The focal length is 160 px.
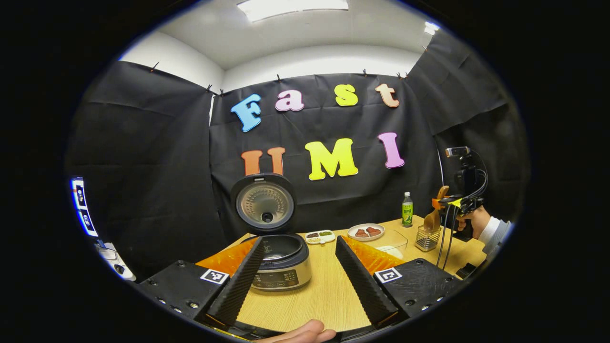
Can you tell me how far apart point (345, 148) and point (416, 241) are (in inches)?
31.98

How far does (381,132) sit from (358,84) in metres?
0.537

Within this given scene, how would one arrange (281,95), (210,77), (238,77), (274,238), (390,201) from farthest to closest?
1. (238,77)
2. (210,77)
3. (281,95)
4. (390,201)
5. (274,238)

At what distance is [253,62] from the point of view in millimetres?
1592

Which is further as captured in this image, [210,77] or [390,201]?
[210,77]

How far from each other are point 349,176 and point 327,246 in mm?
567

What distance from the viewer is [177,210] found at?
67.6cm

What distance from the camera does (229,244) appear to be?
96.8 centimetres

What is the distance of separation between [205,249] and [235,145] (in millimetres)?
915

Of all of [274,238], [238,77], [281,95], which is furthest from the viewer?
[238,77]

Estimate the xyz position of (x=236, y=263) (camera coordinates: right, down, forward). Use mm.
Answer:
(-51, 78, 88)

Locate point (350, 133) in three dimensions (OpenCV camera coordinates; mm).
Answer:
(349, -327, 1052)

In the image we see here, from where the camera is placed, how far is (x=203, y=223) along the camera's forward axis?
83.2 cm

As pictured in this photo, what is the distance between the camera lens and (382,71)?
3.374 ft

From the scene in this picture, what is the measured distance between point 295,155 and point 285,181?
2.015 feet

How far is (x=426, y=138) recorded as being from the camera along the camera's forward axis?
2.967ft

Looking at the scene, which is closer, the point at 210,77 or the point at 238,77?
the point at 210,77

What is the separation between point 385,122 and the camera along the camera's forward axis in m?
1.006

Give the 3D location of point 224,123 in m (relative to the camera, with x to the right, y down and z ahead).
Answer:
(-0.644, -0.454, 1.063)

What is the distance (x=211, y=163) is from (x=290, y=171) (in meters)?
0.612

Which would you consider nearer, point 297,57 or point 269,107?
point 269,107

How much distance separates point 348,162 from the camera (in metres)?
1.030

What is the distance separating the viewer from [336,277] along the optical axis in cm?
37.6
